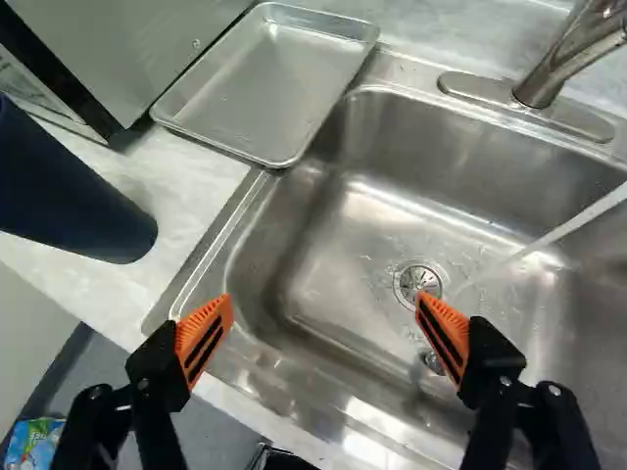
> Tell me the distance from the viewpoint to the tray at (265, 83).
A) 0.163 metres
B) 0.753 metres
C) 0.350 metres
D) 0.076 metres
C
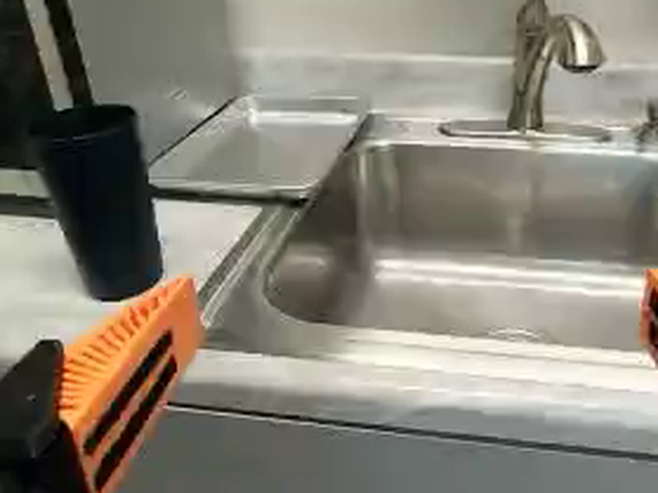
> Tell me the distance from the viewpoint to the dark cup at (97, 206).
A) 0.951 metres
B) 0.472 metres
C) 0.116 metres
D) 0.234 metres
B
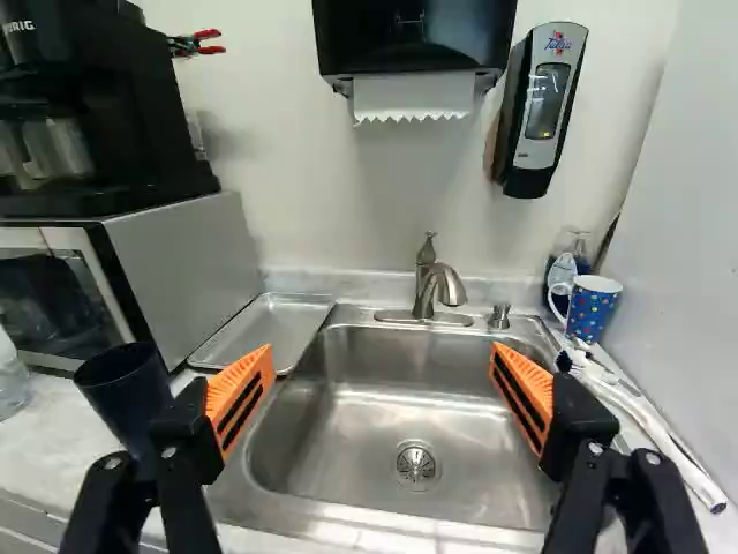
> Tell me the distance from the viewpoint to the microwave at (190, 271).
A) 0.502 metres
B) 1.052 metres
A
